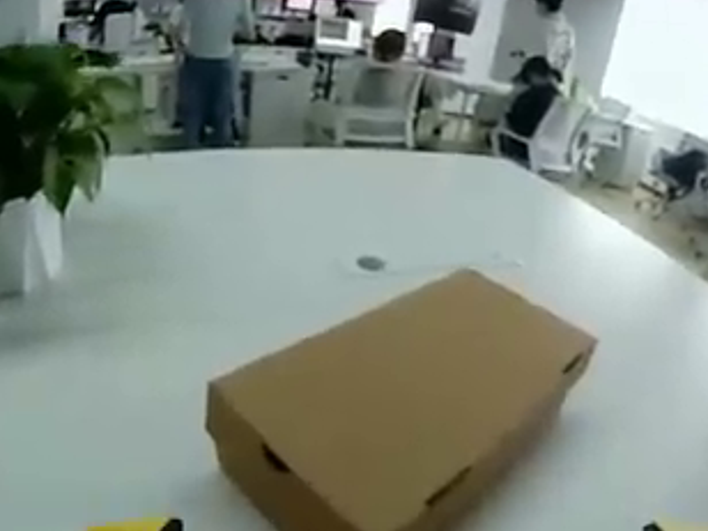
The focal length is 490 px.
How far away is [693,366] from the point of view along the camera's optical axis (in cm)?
53.5

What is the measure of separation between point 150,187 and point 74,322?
16.95 inches

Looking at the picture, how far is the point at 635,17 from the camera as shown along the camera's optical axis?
4601 millimetres

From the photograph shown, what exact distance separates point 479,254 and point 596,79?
5.738 meters

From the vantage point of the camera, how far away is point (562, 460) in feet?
1.249

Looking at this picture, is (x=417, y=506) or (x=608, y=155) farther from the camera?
(x=608, y=155)

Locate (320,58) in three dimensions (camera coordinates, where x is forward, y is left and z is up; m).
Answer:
(3.497, 0.278, 1.581)

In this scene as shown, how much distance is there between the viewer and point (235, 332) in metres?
0.499

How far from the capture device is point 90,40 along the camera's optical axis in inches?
171.78

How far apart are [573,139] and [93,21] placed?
5160 mm

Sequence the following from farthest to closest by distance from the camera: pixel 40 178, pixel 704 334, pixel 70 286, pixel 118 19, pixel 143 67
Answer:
1. pixel 118 19
2. pixel 143 67
3. pixel 704 334
4. pixel 70 286
5. pixel 40 178

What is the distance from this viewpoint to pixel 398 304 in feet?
1.345

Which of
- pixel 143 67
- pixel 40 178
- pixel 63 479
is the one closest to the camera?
pixel 63 479

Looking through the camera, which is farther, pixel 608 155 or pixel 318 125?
pixel 608 155

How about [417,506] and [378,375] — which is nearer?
[417,506]

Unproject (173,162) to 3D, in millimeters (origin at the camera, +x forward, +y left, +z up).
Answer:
(989, 389, 228)

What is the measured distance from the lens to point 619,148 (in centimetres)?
435.7

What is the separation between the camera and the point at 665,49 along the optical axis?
433.3 cm

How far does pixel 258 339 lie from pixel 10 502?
0.970 ft

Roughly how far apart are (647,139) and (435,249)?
15.528 feet

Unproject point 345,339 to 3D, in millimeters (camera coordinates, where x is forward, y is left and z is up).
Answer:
(361, 6, -54)

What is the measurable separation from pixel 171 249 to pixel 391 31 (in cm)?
237.9

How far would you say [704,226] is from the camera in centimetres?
370.7
